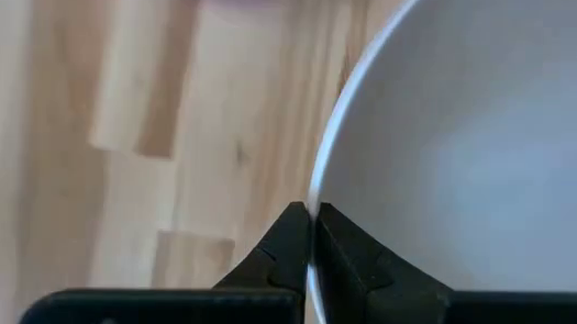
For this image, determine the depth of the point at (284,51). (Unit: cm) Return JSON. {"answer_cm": 21}
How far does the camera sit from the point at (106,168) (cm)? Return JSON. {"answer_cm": 19}
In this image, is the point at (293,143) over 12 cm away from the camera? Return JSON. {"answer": true}
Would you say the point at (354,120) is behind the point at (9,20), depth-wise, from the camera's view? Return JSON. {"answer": false}
